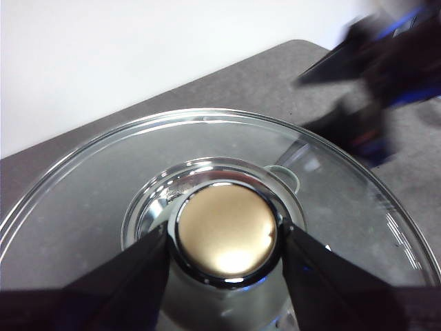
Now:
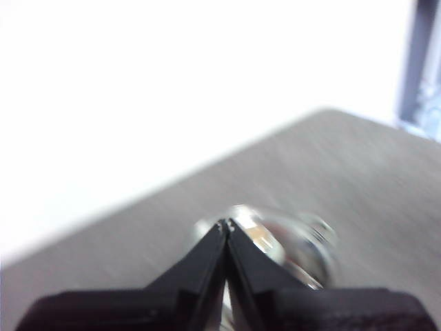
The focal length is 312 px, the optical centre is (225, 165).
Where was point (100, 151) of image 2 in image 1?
[17, 69]
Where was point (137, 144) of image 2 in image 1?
[68, 63]
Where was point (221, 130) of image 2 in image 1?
[176, 54]
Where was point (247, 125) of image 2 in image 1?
[206, 51]
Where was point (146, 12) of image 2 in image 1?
out of view
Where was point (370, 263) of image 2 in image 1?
[330, 212]
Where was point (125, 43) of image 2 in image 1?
out of view
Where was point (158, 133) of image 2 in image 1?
[96, 51]
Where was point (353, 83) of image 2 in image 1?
[326, 12]
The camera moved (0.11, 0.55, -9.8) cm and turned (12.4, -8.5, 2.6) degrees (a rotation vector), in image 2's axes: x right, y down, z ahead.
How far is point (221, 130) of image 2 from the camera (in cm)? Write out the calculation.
Same point in image 1: (176, 54)
Lens distortion: small
Without the rotation = (176, 54) rotated by (-12.4, 8.5, -2.6) degrees = (221, 128)
Parallax in y = 128 - 130 = -2 px, too small to triangulate
Depth by eye ≈ 100.1 cm
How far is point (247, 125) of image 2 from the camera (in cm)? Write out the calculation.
Same point in image 1: (206, 51)
Lens distortion: small
Without the rotation = (206, 51) rotated by (-12.4, 8.5, -2.6) degrees = (249, 123)
Parallax in x = 249 - 247 = 2 px, too small to triangulate
Depth by eye ≈ 105.5 cm
